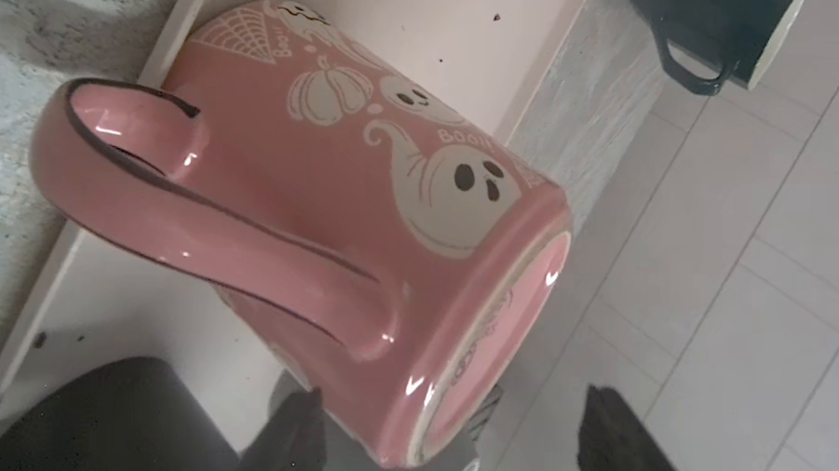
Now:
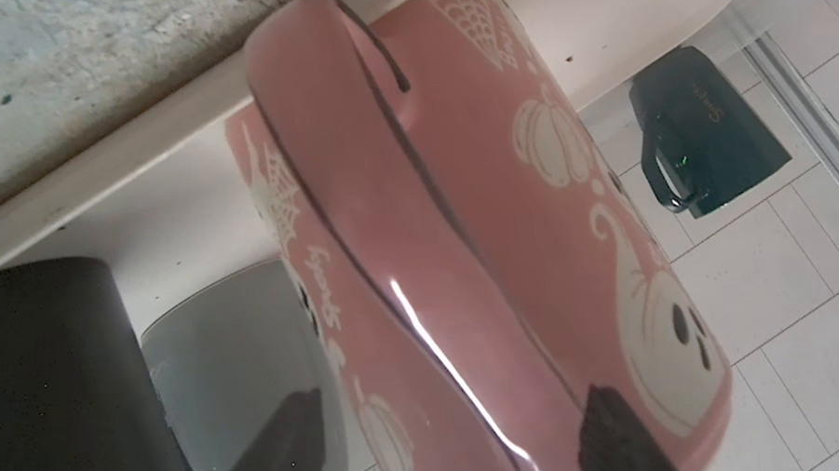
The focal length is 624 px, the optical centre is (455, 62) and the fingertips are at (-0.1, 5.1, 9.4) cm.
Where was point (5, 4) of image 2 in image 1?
out of view
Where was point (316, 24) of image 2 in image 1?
[50, 105]
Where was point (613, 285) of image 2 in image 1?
[389, 174]
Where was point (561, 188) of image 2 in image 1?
[335, 124]
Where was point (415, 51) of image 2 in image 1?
[208, 84]
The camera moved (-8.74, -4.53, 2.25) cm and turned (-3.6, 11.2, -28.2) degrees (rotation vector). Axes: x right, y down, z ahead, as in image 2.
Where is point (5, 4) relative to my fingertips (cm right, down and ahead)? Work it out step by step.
Match in image 1: out of view, so can't triangulate
Depth ≈ 9.9 cm
Right of the camera = (x - centre x) × depth / focal length = (5 - 455) × 9.9 / 624 = -7.1 cm
Down from the camera = (y - centre y) × depth / focal length = (4 - 62) × 9.9 / 624 = -0.9 cm
From the fingertips = (right, down, depth) - fingertips = (-7.1, -0.9, 9.9) - (-0.1, 5.1, 9.4) = (-7.0, -6.0, 0.5) cm
Between the fingers? no
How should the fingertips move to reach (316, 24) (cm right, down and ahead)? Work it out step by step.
Match in image 1: (50, 105)
Lens distortion: small
With the camera's turn undone = (50, 105) rotated by (3.6, -11.2, 28.2) degrees = (-106, -193)
Shift in x = -106 - 316 = -422 px
Pixels from centre = -106 - 455 = -561 px
Depth = (focal length × move right - pixels from centre × move ahead) / shift = (624 × (-8.74) - (-561) × 2.25) / (-422) = (-5453.76 - (-1262.25)) / (-422) = -4191.51 / (-422) = 9.9 cm
Right of the camera = (x - centre x) × depth / focal length = (316 - 455) × 9.9 / 624 = -2.2 cm
Down from the camera = (y - centre y) × depth / focal length = (24 - 62) × 9.9 / 624 = -0.6 cm
From the fingertips = (right, down, depth) - fingertips = (-2.2, -0.6, 9.9) - (-0.1, 5.1, 9.4) = (-2.1, -5.7, 0.5) cm
Between the fingers? no
